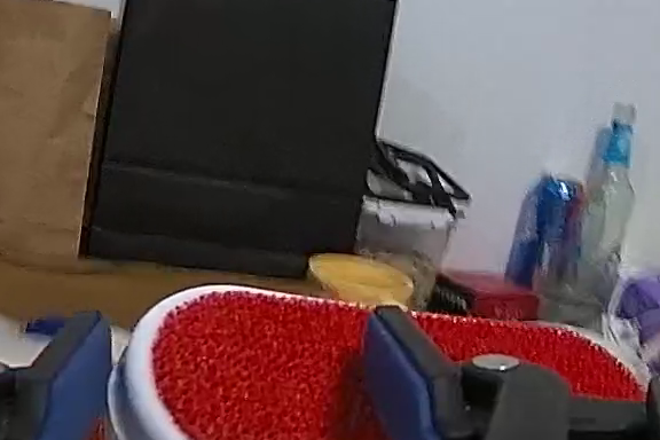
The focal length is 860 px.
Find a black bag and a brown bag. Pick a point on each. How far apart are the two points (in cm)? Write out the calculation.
Black bag: pixel (244, 93), depth ≈ 80.0 cm
Brown bag: pixel (2, 77), depth ≈ 80.9 cm
Difference in the image plane ≈ 23.5 cm
Depth difference = 80.9 − 80.0 = 0.9 cm
Straight-line distance = √(difference in the image plane² + depth difference²) = √(23.5² + 0.9²) = 23.5 cm
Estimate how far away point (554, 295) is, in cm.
89.4
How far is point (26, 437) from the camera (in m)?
0.10
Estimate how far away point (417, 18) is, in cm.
93.3
